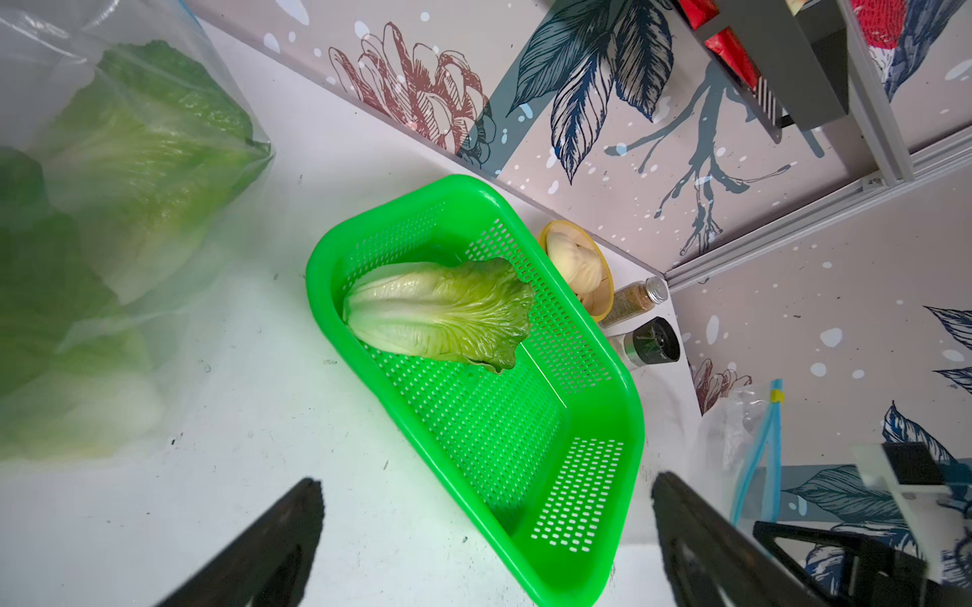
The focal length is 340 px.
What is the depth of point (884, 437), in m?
0.56
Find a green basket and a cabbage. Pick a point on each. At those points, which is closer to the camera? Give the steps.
Green basket: pixel (528, 439), depth: about 43.2 cm
Cabbage: pixel (423, 308), depth: about 30.5 cm
Depths: 30.5 < 43.2
Closer to the camera: cabbage
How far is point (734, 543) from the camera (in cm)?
6.9
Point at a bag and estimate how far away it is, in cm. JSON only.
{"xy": [133, 140], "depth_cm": 21.2}
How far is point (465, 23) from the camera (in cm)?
44.5
